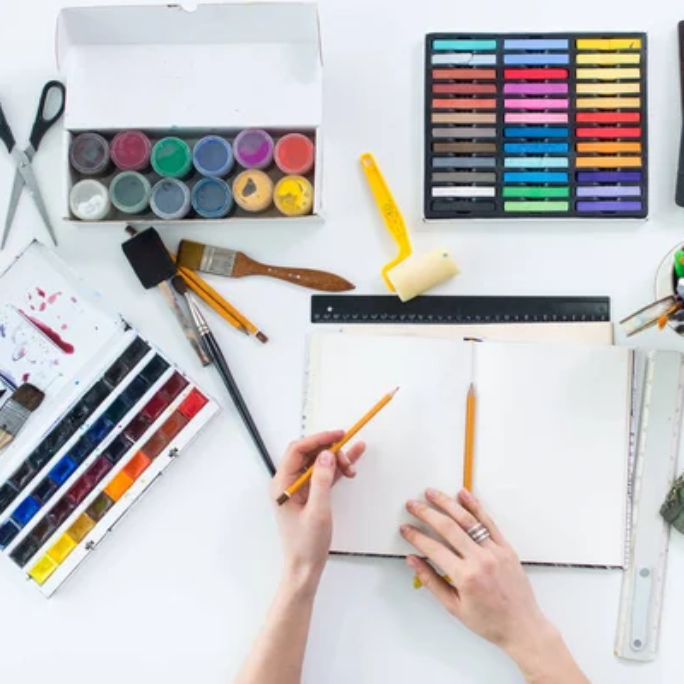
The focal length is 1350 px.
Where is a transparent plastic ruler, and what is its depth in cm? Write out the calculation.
Location: (648, 500)
Opposite edges: (635, 657), (662, 353)
Span in the image = sqrt((662 - 635)**2 + (657 - 353)**2) = 305 px
Physical span ~ 31.2 cm
Depth = focal length * physical span / span in the image = 1350 * 31.2 / 305 = 138.1 cm
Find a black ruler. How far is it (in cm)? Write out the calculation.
Location: (457, 308)
Opposite edges: (310, 308), (607, 312)
Span in the image = sqrt((607 - 310)**2 + (312 - 308)**2) = 297 px
Physical span ~ 30.8 cm
Depth = focal length * physical span / span in the image = 1350 * 30.8 / 297 = 140.0 cm
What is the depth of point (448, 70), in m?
1.406
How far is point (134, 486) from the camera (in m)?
1.383
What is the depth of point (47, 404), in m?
1.392
